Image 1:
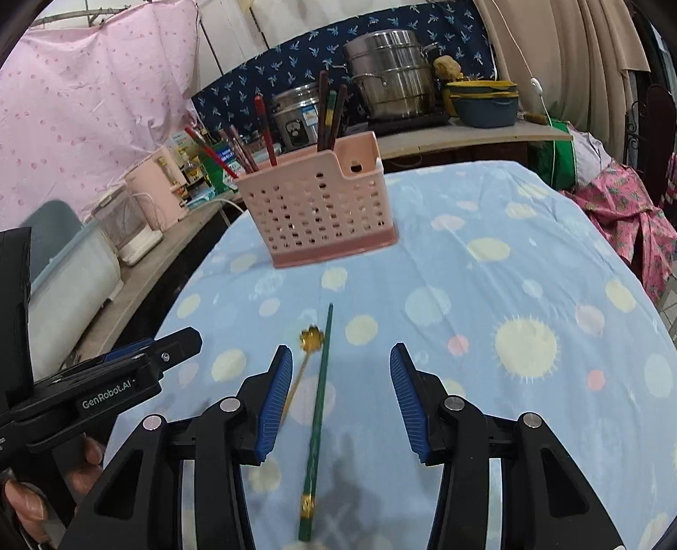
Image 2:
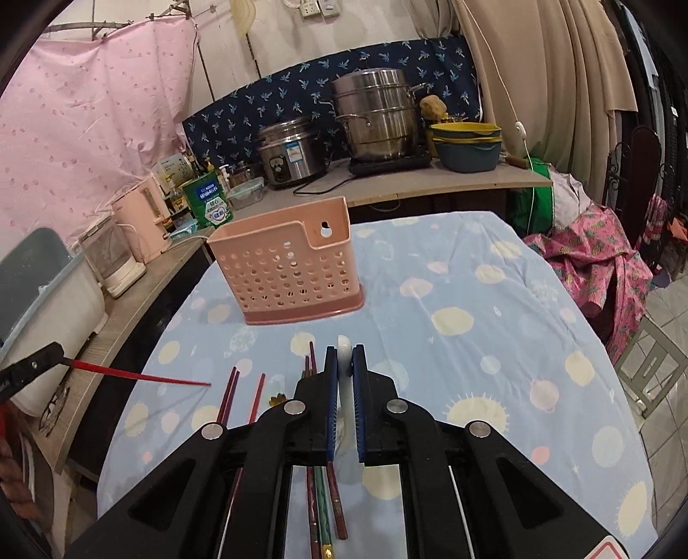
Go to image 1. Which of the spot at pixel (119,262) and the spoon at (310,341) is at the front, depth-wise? the spoon at (310,341)
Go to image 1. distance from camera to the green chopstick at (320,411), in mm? 209 millimeters
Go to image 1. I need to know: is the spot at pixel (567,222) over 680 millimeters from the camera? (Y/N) N
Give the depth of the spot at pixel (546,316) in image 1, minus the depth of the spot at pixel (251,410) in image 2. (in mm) -74 millimeters
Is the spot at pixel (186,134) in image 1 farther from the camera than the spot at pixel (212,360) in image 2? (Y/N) Y
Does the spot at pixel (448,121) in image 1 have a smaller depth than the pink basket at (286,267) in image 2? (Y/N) N
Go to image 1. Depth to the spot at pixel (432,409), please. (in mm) 73 millimeters
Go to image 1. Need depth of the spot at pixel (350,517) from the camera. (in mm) 132 millimeters
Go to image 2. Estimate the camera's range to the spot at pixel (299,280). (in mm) 343 millimeters
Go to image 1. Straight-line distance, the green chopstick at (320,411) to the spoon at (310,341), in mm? 75 millimeters
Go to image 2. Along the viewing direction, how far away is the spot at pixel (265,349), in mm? 346 millimeters
